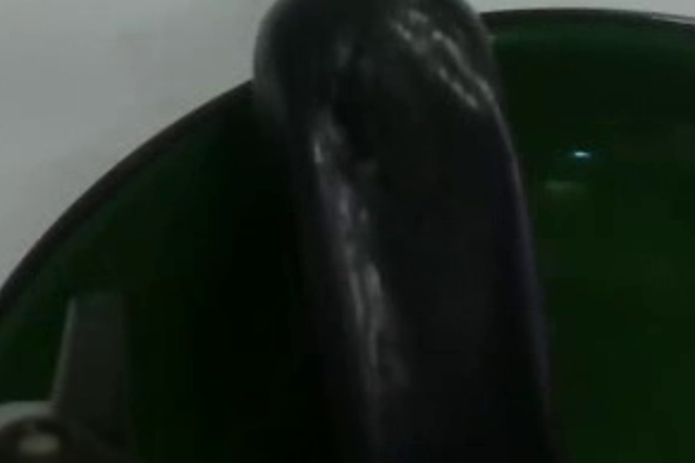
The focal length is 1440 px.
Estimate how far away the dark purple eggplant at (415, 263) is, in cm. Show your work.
Physical span ~ 3.4 cm
Opposite edges: (311, 287), (530, 238)
Span in the image = sqrt((530 - 311)**2 + (287 - 238)**2) = 224 px
Distance = focal length * physical span / span in the image = 1440 * 3.4 / 224 = 21.9 cm
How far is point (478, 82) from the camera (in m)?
0.230
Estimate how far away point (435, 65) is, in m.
0.229
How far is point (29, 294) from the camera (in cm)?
25.3
